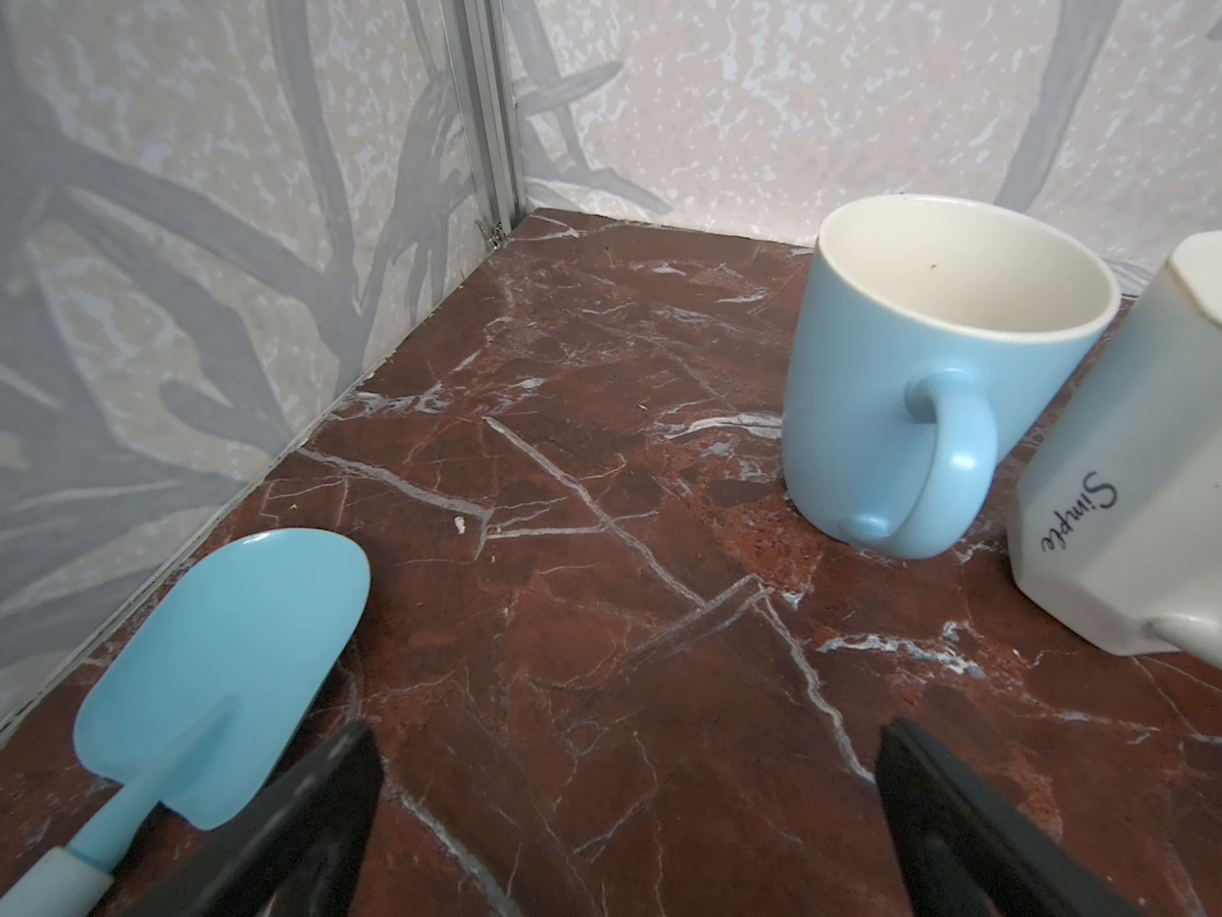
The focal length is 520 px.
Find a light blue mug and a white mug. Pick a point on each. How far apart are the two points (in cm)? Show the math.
Light blue mug: at (930, 380), depth ≈ 13.6 cm
White mug: at (1200, 476), depth ≈ 12.4 cm
Offset across the image ≈ 6.3 cm
Depth offset = 13.6 - 12.4 = 1.2 cm
Total distance = √(offset across the image² + depth offset²) = √(6.3² + 1.2²) = 6.4 cm
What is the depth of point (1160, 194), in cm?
33.4
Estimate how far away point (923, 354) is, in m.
0.14
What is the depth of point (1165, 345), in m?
0.13
